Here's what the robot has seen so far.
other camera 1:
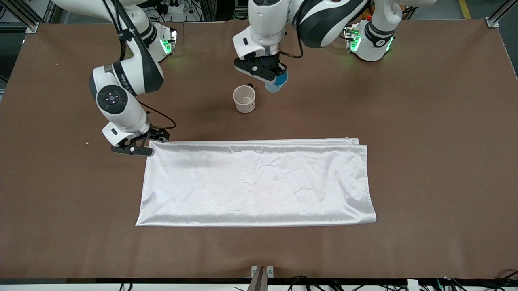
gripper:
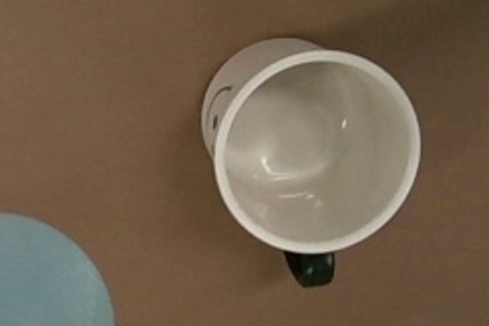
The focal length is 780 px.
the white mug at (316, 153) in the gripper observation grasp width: 4 inches.
